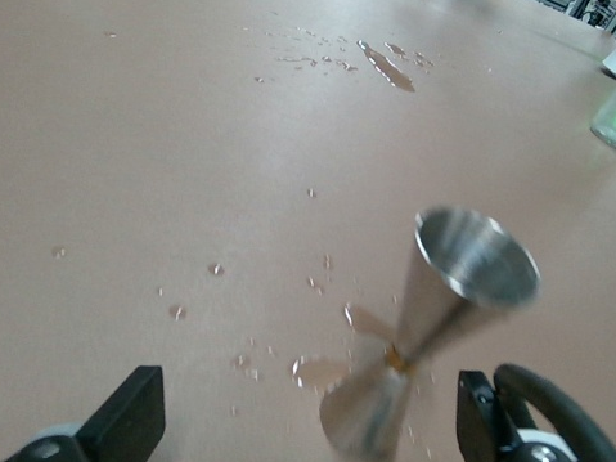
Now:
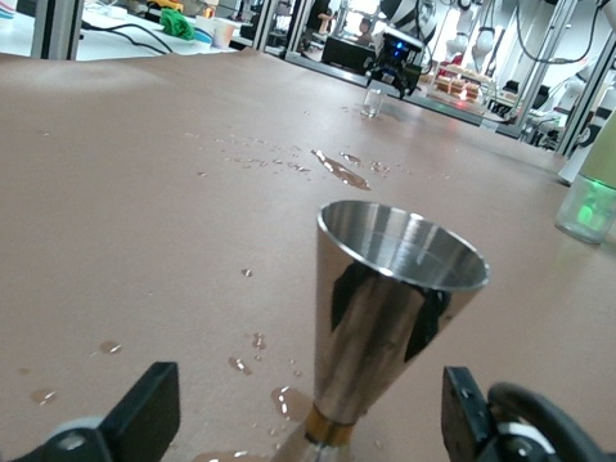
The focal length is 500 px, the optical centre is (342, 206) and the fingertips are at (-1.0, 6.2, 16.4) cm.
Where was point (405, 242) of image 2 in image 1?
[479, 246]
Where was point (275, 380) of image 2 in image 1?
[344, 296]
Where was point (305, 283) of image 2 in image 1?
[362, 203]
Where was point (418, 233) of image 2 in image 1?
[491, 241]
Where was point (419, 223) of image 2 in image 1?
[494, 232]
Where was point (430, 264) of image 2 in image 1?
[496, 266]
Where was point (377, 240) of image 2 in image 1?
[455, 237]
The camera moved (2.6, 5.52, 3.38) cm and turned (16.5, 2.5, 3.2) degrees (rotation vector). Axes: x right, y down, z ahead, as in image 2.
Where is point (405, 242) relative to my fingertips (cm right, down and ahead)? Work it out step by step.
Match in image 1: (479, 246)
Lens distortion: small
With the camera's turn undone = (479, 246) rotated by (-16.5, -2.5, -3.2) degrees = (470, 389)
Parallax in y = 389 - 242 = 147 px
Pixels from centre = 389 - 206 = 183 px
Depth = (focal length * move down - pixels from centre * move ahead) / parallax = (500 * 5.52 - 183 * 3.38) / 147 = (2760 - 618.54) / 147 = 2141.46 / 147 = 14.6 cm
Right of the camera = (x - centre x) * depth / focal length = (405 - 342) * 14.6 / 500 = 1.8 cm
Down from the camera = (y - centre y) * depth / focal length = (242 - 206) * 14.6 / 500 = 1.1 cm
From the fingertips = (right, down, depth) - fingertips = (1.8, 1.1, 14.6) - (-1.0, 6.2, 16.4) = (2.8, -5.1, -1.8) cm
Between the fingers? no
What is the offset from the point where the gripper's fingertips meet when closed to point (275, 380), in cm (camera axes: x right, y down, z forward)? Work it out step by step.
Match in image 1: (344, 296)
Lens distortion: small
With the camera's turn undone = (344, 296) rotated by (-16.5, -2.5, -3.2) degrees = (331, 458)
Parallax in y = 458 - 380 = 78 px
Pixels from centre = 458 - 206 = 252 px
Depth = (focal length * move down - pixels from centre * move ahead) / parallax = (500 * 5.52 - 252 * 3.38) / 78 = (2760 - 851.76) / 78 = 1908.24 / 78 = 24.5 cm
Right of the camera = (x - centre x) * depth / focal length = (275 - 342) * 24.5 / 500 = -3.3 cm
Down from the camera = (y - centre y) * depth / focal length = (380 - 206) * 24.5 / 500 = 8.5 cm
From the fingertips = (right, down, depth) - fingertips = (-3.3, 8.5, 24.5) - (-1.0, 6.2, 16.4) = (-2.3, 2.3, 8.1) cm
Between the fingers? no
